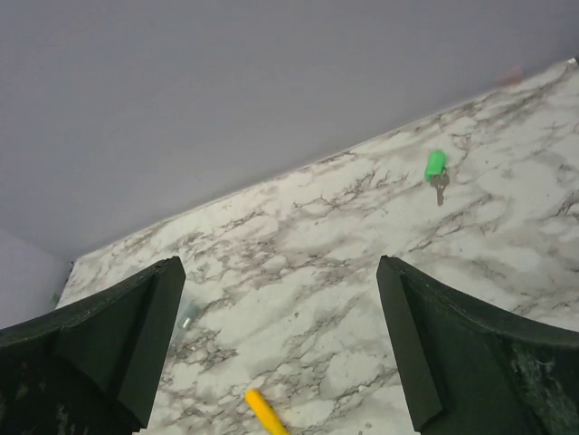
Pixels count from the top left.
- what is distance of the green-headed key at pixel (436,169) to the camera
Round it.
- Approx. 0.51 m.
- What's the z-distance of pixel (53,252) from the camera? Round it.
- Approx. 0.92 m.
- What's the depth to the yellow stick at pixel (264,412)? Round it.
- Approx. 0.42 m.
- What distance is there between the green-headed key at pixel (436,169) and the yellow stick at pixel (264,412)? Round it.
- Approx. 0.40 m.
